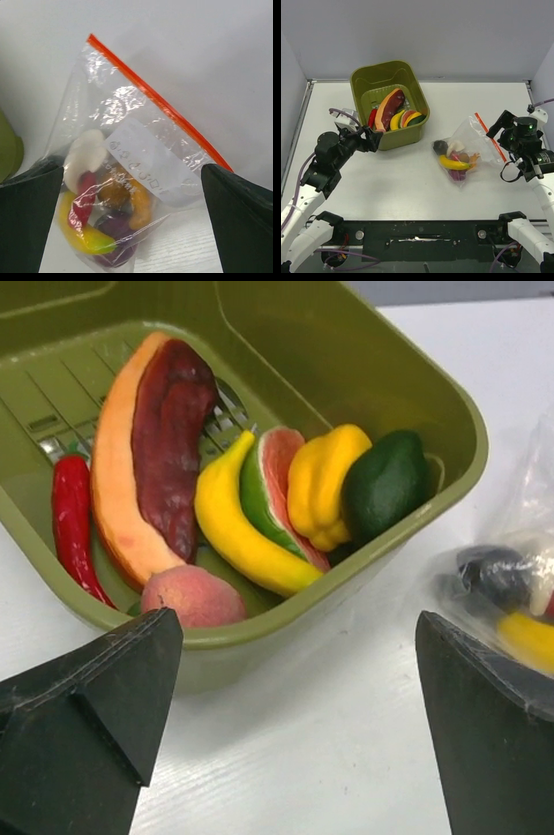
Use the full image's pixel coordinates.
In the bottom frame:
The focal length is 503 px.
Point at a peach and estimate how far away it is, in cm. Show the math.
Location: (189, 596)
Opposite edges: (142, 596), (240, 596)
Apparent size = 240 - 142 = 98 px
Real size: about 5.9 cm
Distance = focal length * real size / apparent size = 503 * 5.9 / 98 = 30.3 cm
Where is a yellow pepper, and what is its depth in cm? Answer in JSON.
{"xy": [324, 483], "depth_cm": 35.6}
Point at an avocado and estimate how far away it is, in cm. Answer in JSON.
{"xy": [386, 483], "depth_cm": 31.7}
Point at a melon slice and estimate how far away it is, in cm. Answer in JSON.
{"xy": [272, 489], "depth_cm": 38.3}
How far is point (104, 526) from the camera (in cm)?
35.1
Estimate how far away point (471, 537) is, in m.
0.495
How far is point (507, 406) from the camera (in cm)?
61.7
